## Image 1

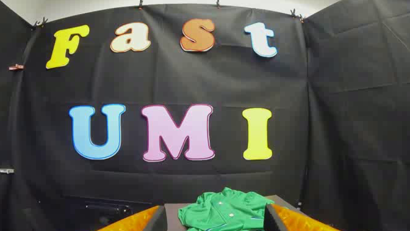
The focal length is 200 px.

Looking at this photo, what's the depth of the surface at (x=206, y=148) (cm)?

96.0cm

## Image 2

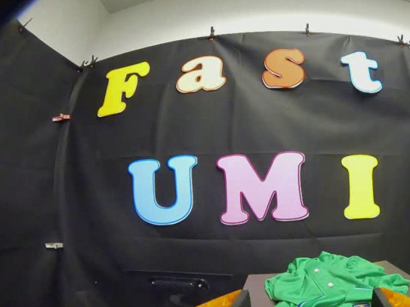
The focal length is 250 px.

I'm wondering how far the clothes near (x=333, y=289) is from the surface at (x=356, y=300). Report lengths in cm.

5.6cm

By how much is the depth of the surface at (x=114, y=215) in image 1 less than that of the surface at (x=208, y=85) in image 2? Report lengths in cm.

62.3cm

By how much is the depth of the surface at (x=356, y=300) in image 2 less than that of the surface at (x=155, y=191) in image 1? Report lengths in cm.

62.1cm

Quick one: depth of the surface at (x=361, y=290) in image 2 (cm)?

28.0cm

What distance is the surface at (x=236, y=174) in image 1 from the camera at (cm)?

94.9cm

